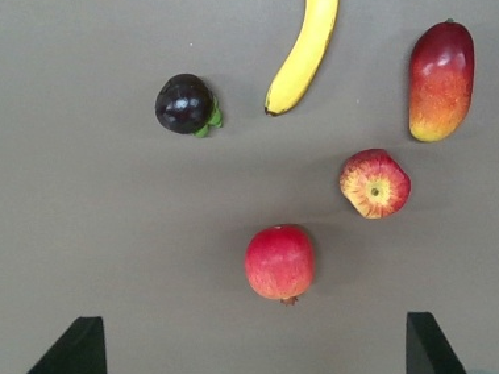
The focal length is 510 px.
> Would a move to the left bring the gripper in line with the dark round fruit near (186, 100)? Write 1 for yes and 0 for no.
1
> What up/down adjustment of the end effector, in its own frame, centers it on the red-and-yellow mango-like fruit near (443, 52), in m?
up 0.11 m
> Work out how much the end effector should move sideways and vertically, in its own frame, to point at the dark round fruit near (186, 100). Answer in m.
left 0.10 m and up 0.06 m
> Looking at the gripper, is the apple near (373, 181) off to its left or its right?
right
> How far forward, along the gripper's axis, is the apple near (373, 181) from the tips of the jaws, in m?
approx. 0.34 m
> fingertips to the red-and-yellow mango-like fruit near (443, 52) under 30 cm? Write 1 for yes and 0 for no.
0
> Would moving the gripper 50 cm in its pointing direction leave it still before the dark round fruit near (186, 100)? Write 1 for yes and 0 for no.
0
